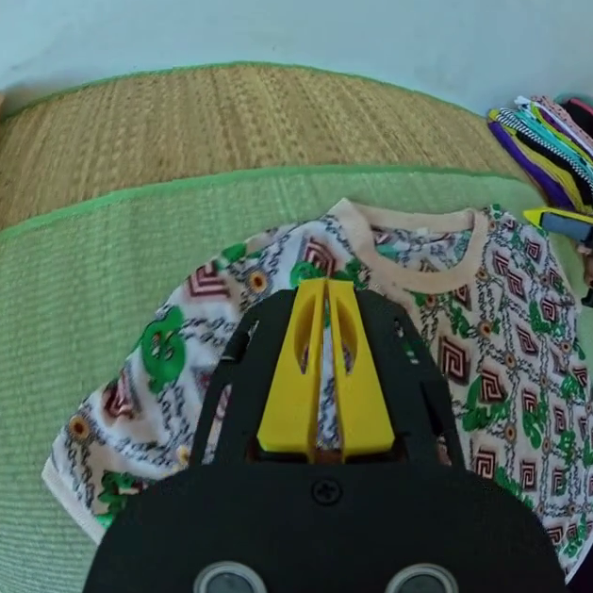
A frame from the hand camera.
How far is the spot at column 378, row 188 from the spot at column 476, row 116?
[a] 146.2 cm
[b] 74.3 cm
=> [b] 74.3 cm
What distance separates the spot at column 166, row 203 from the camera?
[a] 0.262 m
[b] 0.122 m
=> [a] 0.262 m
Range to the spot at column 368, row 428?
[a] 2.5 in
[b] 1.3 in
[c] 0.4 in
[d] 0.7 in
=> [a] 2.5 in
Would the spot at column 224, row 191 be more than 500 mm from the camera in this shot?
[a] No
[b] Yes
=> [a] No
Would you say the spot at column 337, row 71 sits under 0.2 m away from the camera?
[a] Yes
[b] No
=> [b] No
